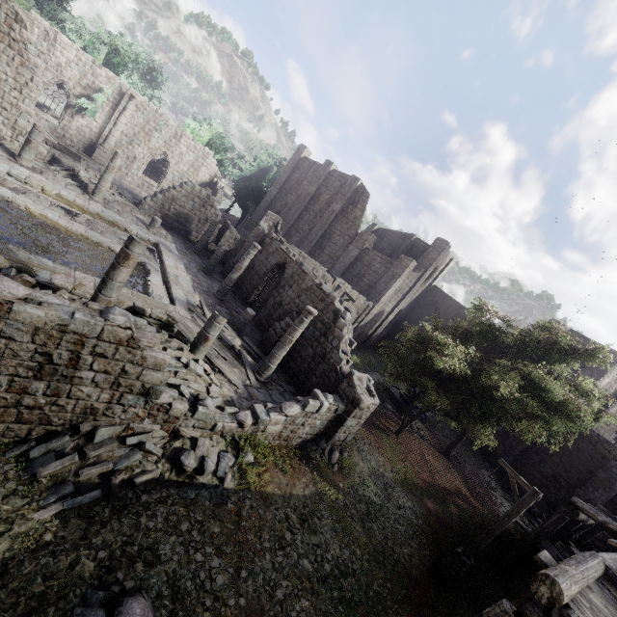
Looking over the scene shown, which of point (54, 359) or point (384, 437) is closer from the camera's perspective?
point (54, 359)

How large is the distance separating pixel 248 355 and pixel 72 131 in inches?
1044

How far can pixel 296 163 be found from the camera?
121ft

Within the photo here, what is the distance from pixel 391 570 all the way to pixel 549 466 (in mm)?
21726

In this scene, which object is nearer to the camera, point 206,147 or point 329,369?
point 329,369

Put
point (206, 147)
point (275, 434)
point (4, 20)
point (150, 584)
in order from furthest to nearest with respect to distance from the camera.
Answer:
point (206, 147) > point (4, 20) > point (275, 434) > point (150, 584)

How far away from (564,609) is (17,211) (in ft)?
65.2

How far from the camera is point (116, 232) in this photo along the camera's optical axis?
17.6 metres

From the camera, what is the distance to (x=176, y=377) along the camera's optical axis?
30.9ft

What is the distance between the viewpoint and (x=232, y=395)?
452 inches

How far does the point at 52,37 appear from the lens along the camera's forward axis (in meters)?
22.7

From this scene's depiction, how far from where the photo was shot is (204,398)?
30.2 ft

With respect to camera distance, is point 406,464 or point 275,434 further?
point 406,464

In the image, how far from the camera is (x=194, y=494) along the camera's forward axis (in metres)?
8.21

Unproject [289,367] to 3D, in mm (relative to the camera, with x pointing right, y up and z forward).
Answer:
(-985, -3108, 16172)

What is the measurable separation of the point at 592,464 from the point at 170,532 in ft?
95.5

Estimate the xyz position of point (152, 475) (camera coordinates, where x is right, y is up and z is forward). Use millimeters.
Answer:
(-3947, -4240, 7820)

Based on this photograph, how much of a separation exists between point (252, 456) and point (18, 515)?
5747 millimetres

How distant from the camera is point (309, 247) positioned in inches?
1325

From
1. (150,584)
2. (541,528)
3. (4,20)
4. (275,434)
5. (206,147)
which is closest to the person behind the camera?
(150,584)

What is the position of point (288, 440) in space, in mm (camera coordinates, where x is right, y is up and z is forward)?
(-775, -5159, 12094)

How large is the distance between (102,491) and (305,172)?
36016 millimetres

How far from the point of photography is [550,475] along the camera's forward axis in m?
24.0
